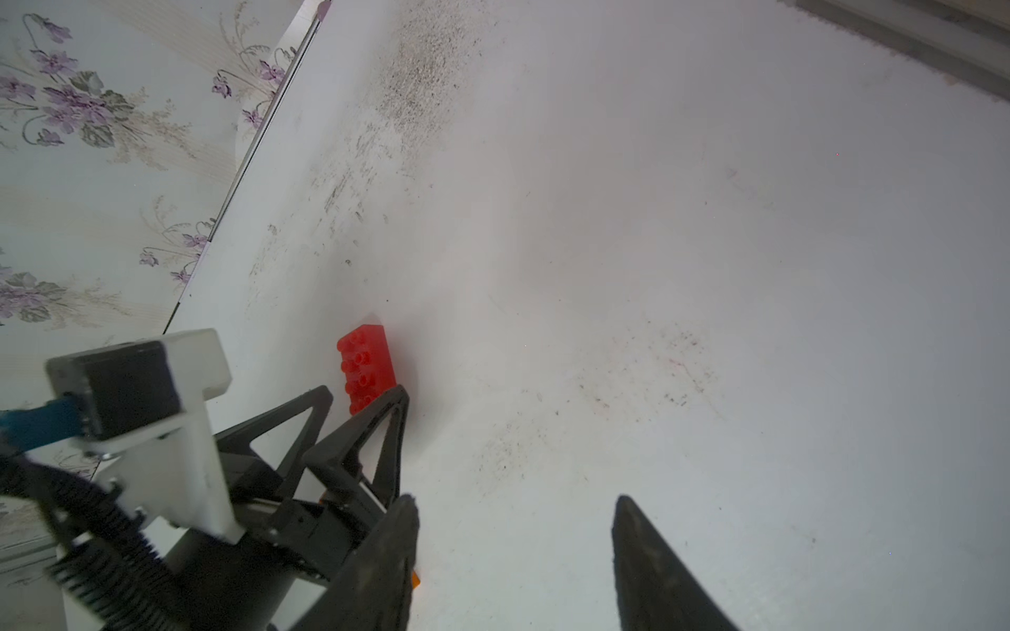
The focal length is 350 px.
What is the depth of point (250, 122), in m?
0.459
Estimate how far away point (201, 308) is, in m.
0.447
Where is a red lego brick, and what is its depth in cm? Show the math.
Position in the image: (363, 347)
Opposite edges: (344, 373), (391, 362)
Size in the image = √((391 − 344)² + (373 − 362)²) = 48 px
Actual size ≈ 3.6 cm
Depth = focal length × actual size ÷ size in the image = 350 × 3.6 ÷ 48 = 26.2 cm
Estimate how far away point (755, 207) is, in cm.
17.9
